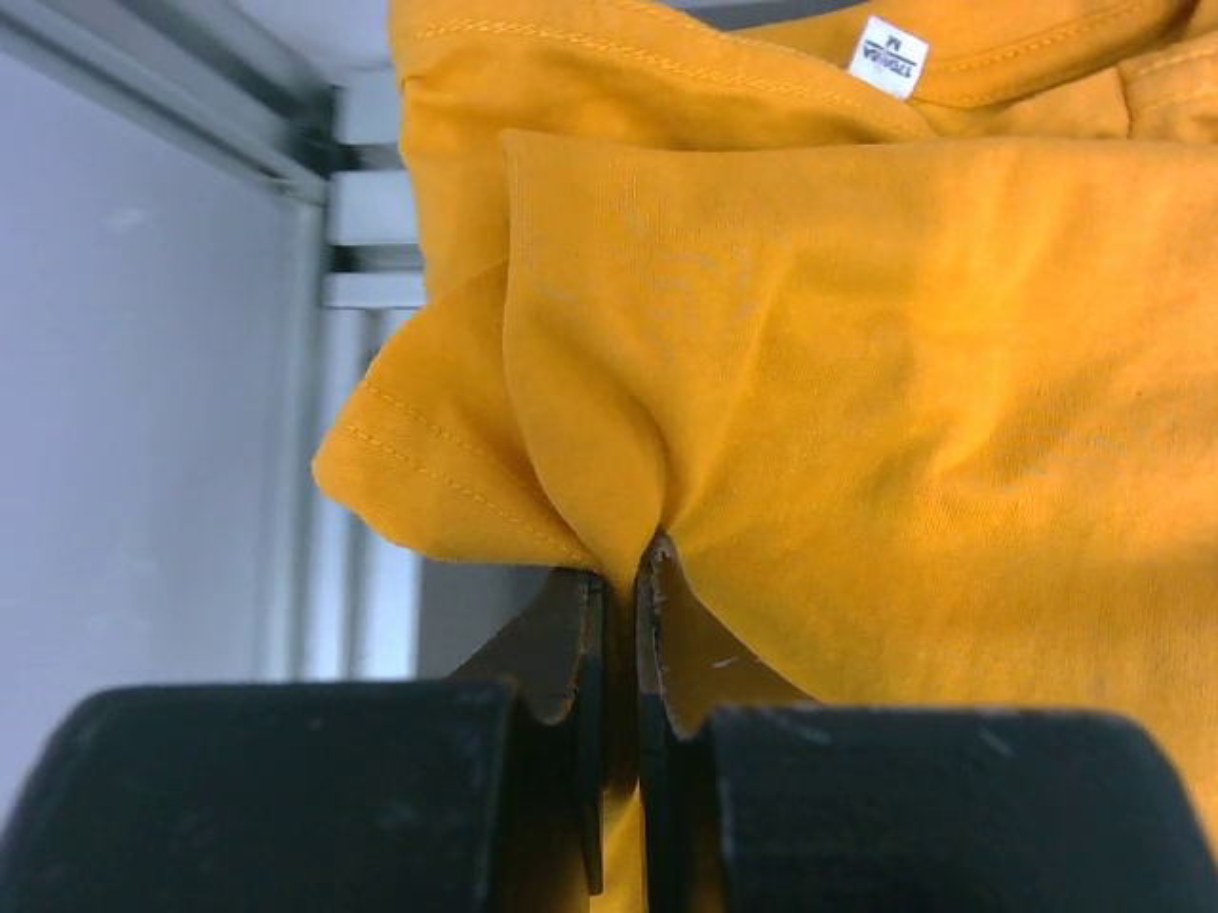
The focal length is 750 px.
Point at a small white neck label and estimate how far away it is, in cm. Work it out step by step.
Pixel: (889, 58)
Edge pixels: (859, 43), (920, 74)
Span in pixels = sqrt((920 - 859)^2 + (74 - 43)^2) = 68 px
Actual span ≈ 1.5 cm
Distance from the camera = focal length * actual span / span in pixels = 750 * 1.5 / 68 = 16.5 cm
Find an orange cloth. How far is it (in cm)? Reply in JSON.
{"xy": [954, 541], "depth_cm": 15.0}
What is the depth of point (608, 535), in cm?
11.6
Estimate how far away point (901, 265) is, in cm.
14.3
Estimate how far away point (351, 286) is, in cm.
21.8
